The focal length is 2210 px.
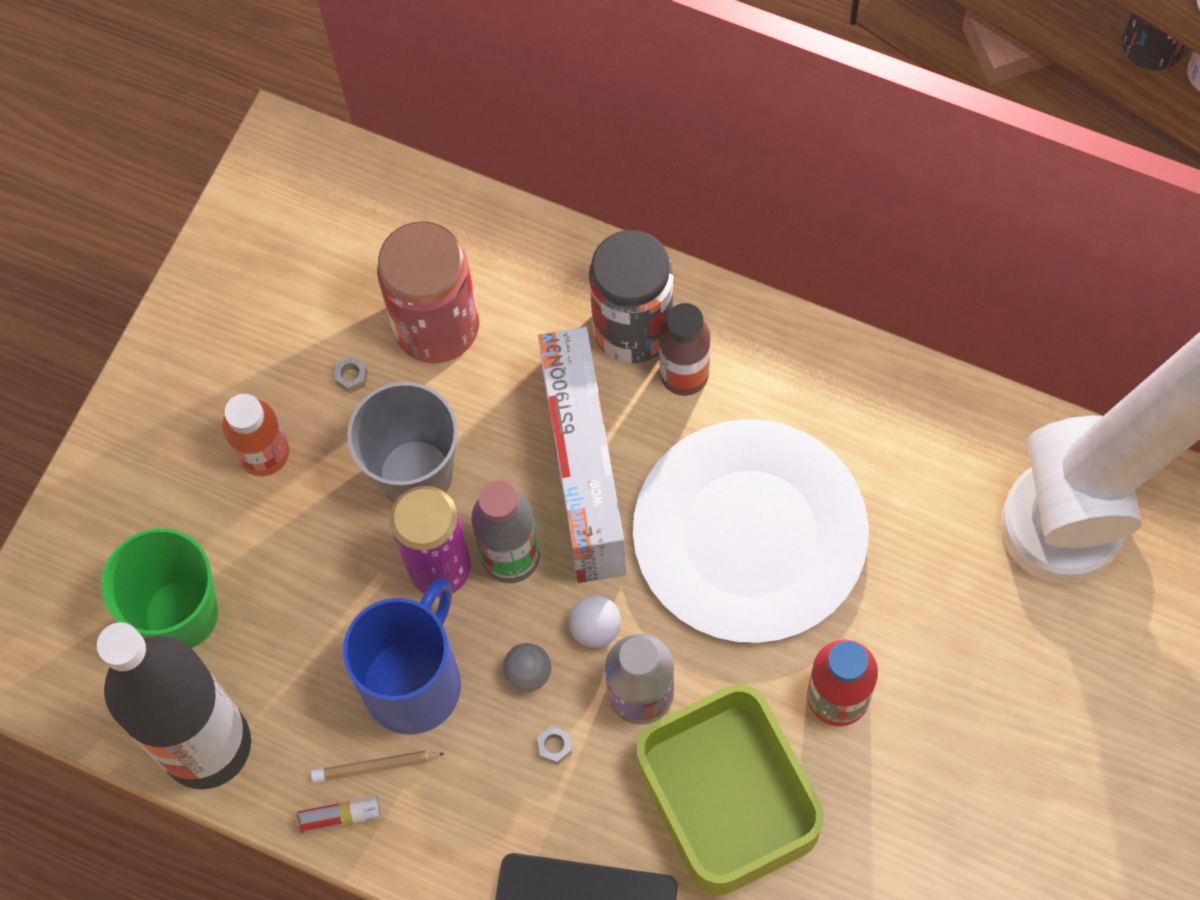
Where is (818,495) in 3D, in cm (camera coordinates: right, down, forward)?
(18.4, 3.8, 185.9)

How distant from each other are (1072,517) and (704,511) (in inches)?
12.52

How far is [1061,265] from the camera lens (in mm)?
1948

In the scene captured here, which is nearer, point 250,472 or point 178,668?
point 178,668

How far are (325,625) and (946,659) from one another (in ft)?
1.685

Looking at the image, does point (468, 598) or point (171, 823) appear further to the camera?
point (171, 823)

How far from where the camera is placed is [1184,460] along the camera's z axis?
6.131ft

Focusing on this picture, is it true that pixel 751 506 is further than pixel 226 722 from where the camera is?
Yes

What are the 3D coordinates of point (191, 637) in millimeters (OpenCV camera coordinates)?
(-332, 152, 1800)

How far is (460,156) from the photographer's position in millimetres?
2282

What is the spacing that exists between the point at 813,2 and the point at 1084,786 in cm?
158.4

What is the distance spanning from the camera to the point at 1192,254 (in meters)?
1.836

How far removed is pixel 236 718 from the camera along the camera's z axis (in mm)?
1748

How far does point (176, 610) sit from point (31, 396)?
114.9 cm

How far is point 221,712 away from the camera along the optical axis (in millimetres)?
1690

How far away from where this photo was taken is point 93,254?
2.976 m

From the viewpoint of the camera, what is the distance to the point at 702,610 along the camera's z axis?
1823mm
